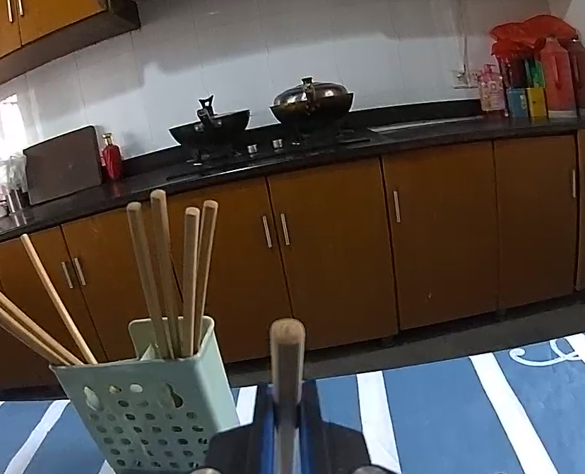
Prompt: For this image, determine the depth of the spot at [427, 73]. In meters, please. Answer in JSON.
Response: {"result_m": 1.843}

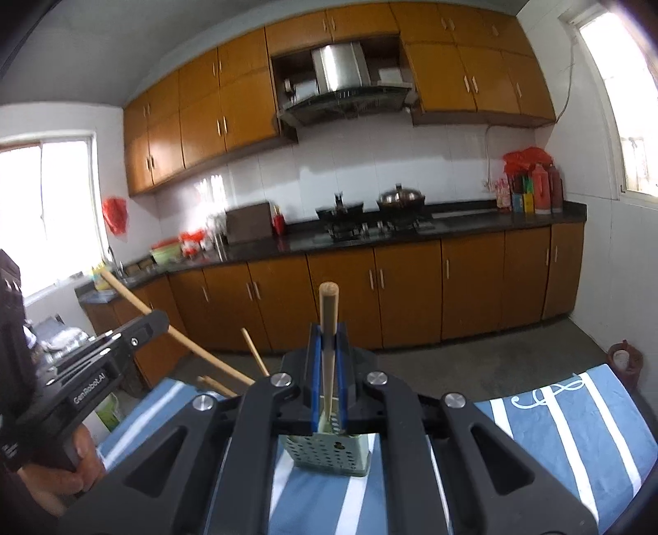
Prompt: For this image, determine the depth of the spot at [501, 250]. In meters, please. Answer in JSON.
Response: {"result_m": 1.210}

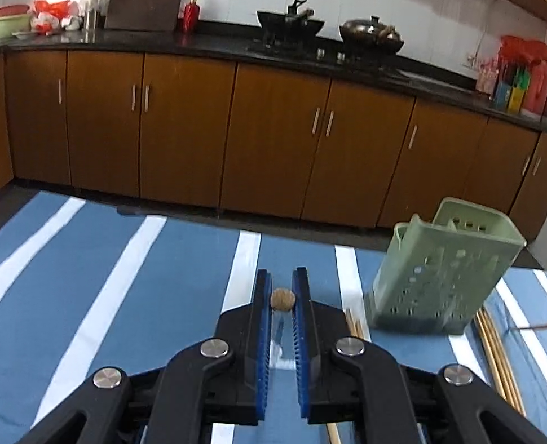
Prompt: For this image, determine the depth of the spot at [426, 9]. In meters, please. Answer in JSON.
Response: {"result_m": 1.564}

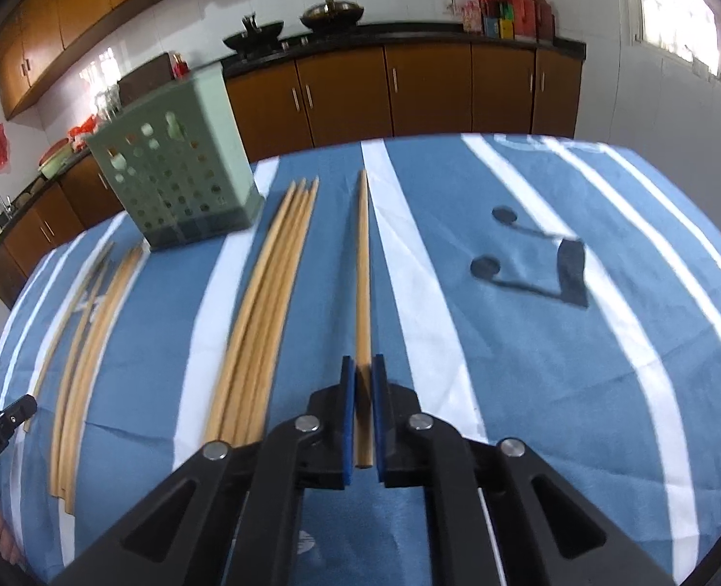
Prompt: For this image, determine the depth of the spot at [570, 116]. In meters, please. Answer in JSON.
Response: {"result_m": 1.183}

